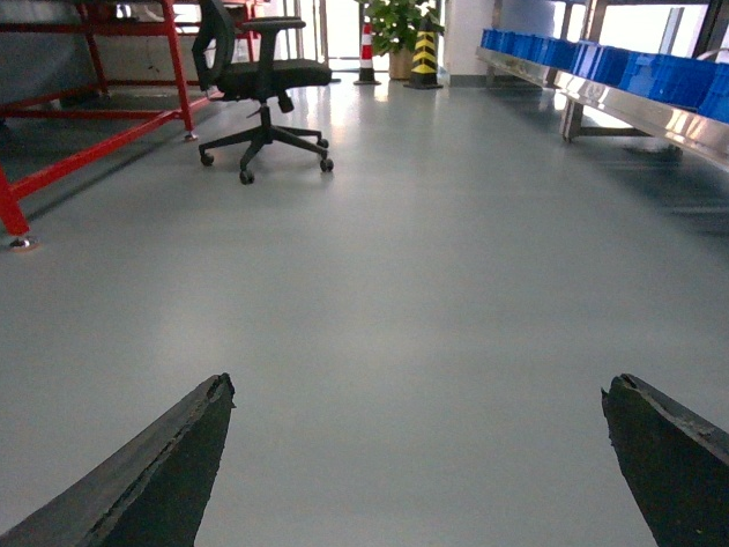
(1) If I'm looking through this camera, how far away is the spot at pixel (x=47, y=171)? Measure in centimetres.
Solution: ~168 centimetres
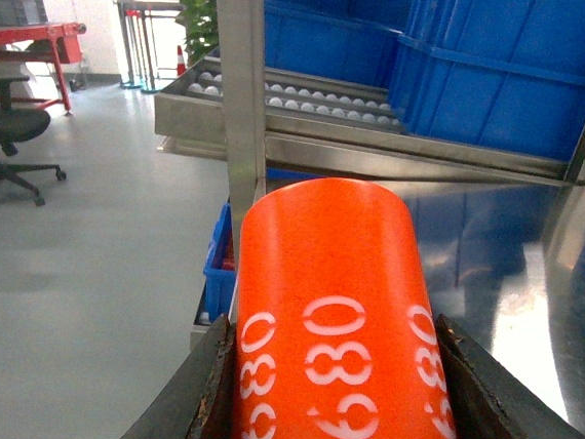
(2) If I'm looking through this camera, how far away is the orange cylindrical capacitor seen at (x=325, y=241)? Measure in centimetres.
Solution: ~9 centimetres
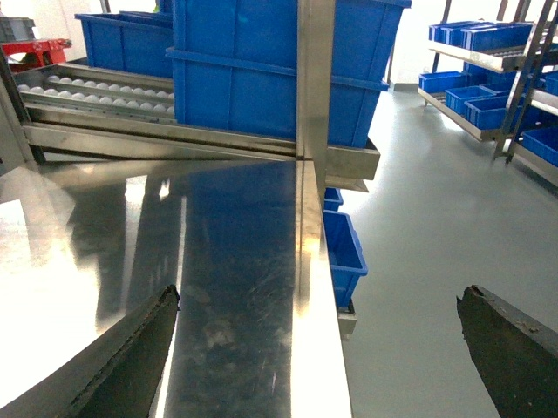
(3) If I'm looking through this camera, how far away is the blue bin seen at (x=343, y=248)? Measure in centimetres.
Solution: ~130 centimetres
